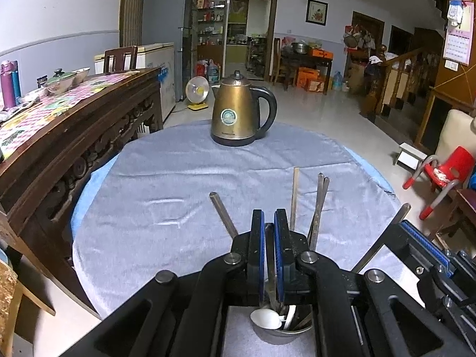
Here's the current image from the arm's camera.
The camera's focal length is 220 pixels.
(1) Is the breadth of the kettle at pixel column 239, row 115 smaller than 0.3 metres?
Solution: Yes
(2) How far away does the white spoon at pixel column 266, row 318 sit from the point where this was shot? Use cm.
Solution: Approximately 17.6 centimetres.
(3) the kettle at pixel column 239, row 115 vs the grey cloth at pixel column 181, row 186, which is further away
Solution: It's the kettle.
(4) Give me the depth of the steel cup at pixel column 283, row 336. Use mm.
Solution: About 186 millimetres from the camera.
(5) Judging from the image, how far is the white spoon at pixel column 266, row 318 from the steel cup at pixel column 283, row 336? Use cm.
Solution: Roughly 4.7 centimetres.
